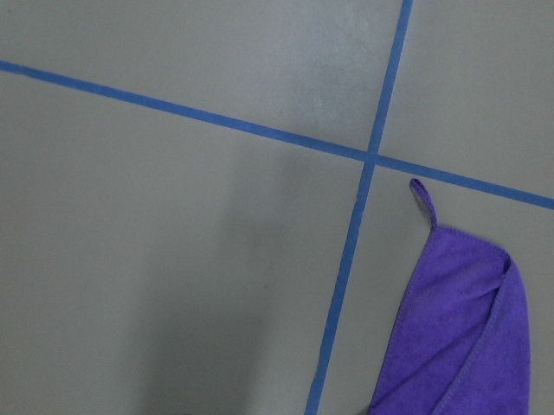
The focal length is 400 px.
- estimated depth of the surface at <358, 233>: 355 mm
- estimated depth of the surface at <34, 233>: 351 mm
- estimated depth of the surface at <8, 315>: 338 mm
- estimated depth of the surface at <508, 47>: 389 mm
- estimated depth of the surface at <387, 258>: 352 mm
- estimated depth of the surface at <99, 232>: 352 mm
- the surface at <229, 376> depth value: 333 mm
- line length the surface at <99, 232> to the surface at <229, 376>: 168 mm
